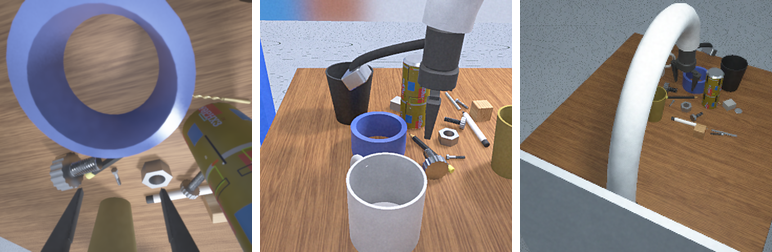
the nut at (155,169) depth value: 0.160 m.
estimated depth of point (135,115): 0.122 m.
depth reading for the marker at (176,194): 0.203 m.
point (160,227) to the bolt at (71,169) depth separation: 0.145 m.
est. distance the nut at (155,169) to point (230,130): 0.089 m.
measured depth of point (197,91): 0.122 m.
larger camera distance point (74,135) or the cup at (113,227): The cup at (113,227).
